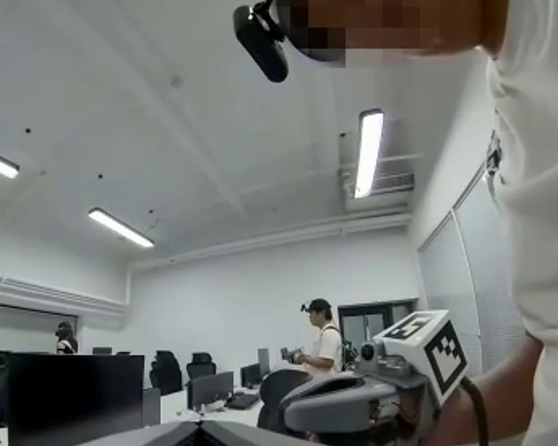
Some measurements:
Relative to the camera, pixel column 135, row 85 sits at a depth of 189 cm.
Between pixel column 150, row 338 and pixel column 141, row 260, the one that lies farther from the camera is pixel column 141, row 260.
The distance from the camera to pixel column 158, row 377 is 211 cm.
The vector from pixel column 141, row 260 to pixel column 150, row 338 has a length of 169 cm.
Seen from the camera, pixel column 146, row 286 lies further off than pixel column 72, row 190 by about 139 cm.
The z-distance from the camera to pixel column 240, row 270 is 398 cm.
